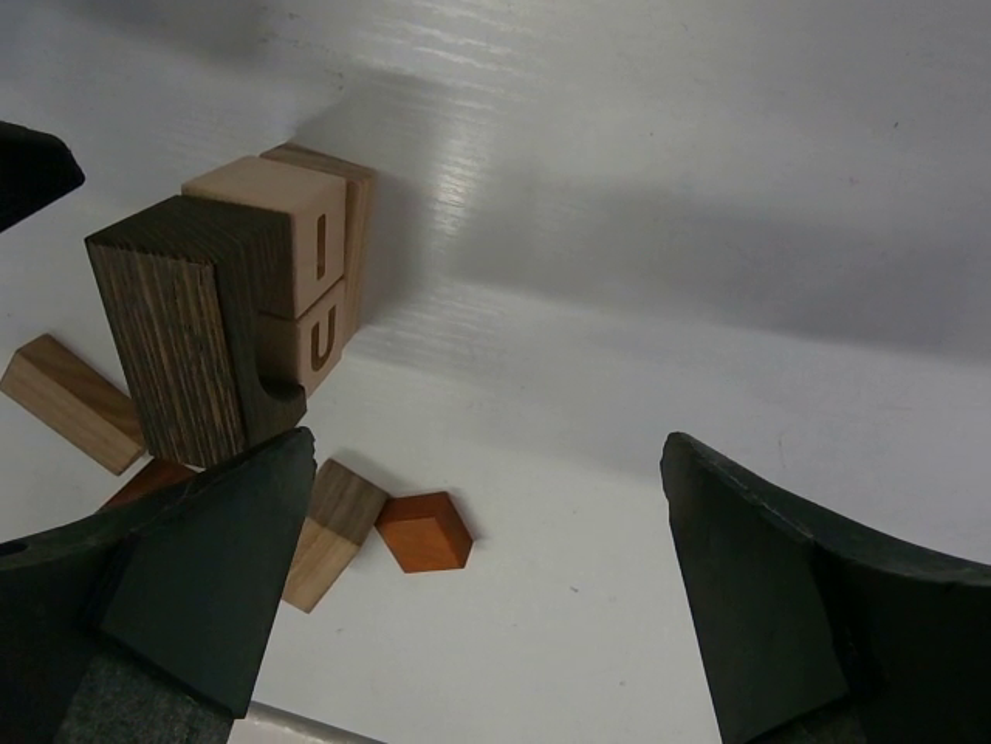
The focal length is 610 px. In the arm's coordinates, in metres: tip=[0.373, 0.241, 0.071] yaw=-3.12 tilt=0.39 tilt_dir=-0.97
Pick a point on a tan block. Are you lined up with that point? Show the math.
Tan block: at (307, 194)
Where the gripper would land: (532, 333)
Offset right in the image ≈ -0.052 m
Offset up in the image ≈ 0.052 m
Image right, in the arm's axes = (cos(yaw), sin(yaw)) = (cos(-3.12), sin(-3.12)) = (-1.000, -0.022)
Image up, in the arm's axes = (-sin(yaw), cos(yaw)) = (0.022, -1.000)
Move = offset right · image right + offset up · image up = -0.052 · (-1.000, -0.022) + 0.052 · (0.022, -1.000) = (0.053, -0.051) m
New position = tip + move = (0.373, 0.241) + (0.053, -0.051) = (0.426, 0.190) m
Distance to move = √(0.053² + (-0.051)²) = 0.074 m
Lined up (within 0.02 m)? 0.074 ≥ 0.02, so no
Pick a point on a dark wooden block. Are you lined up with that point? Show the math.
Dark wooden block: at (188, 270)
Where the gripper would land: (532, 333)
Offset right in the image ≈ -0.055 m
Offset up in the image ≈ 0.048 m
Image right, in the arm's axes = (cos(yaw), sin(yaw)) = (cos(-3.12), sin(-3.12)) = (-1.000, -0.022)
Image up, in the arm's axes = (-sin(yaw), cos(yaw)) = (0.022, -1.000)
Move = offset right · image right + offset up · image up = -0.055 · (-1.000, -0.022) + 0.048 · (0.022, -1.000) = (0.056, -0.047) m
New position = tip + move = (0.373, 0.241) + (0.056, -0.047) = (0.429, 0.194) m
Distance to move = √(0.056² + (-0.047)²) = 0.073 m
Lined up (within 0.02 m)? 0.073 ≥ 0.02, so no
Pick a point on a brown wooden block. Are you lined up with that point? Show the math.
Brown wooden block: at (47, 378)
Where the gripper would land: (532, 333)
Offset right in the image ≈ -0.193 m
Offset up in the image ≈ -0.034 m
Image right, in the arm's axes = (cos(yaw), sin(yaw)) = (cos(-3.12), sin(-3.12)) = (-1.000, -0.022)
Image up, in the arm's axes = (-sin(yaw), cos(yaw)) = (0.022, -1.000)
Move = offset right · image right + offset up · image up = -0.193 · (-1.000, -0.022) + (-0.034) · (0.022, -1.000) = (0.192, 0.038) m
New position = tip + move = (0.373, 0.241) + (0.192, 0.038) = (0.565, 0.279) m
Distance to move = √(0.192² + 0.038²) = 0.196 m
Lined up (within 0.02 m)? 0.196 ≥ 0.02, so no
